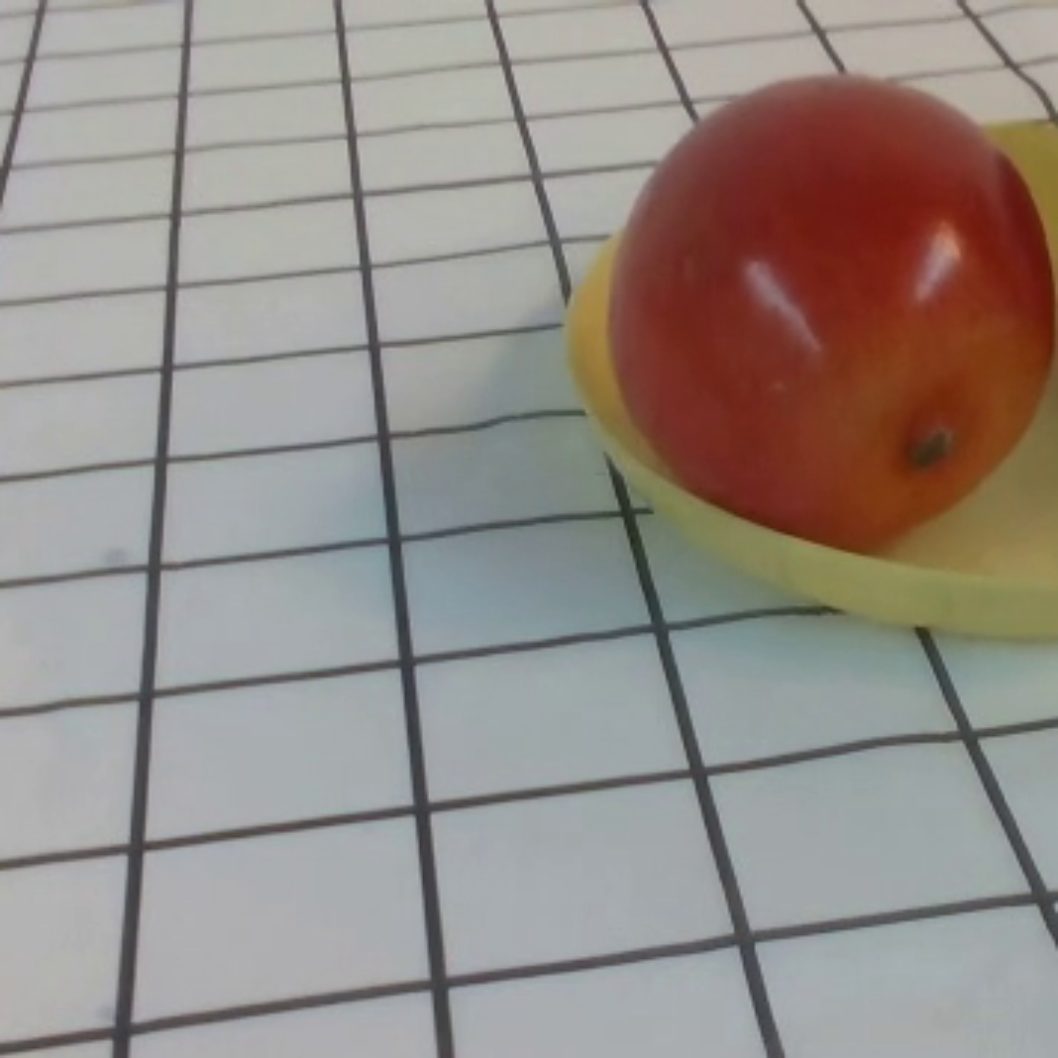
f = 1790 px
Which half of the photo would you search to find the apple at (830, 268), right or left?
Right
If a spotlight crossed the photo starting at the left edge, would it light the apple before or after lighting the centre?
After
